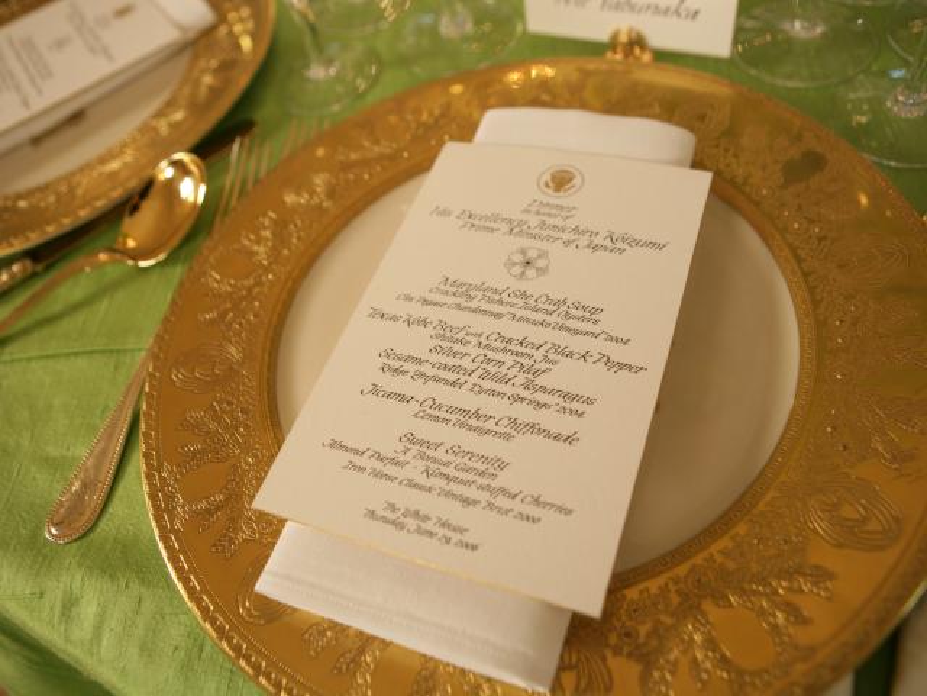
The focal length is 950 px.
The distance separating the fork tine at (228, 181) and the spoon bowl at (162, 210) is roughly 1.3 inches.
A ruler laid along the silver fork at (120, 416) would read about 7.4 inches.
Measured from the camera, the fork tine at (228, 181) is 17.3 inches away.
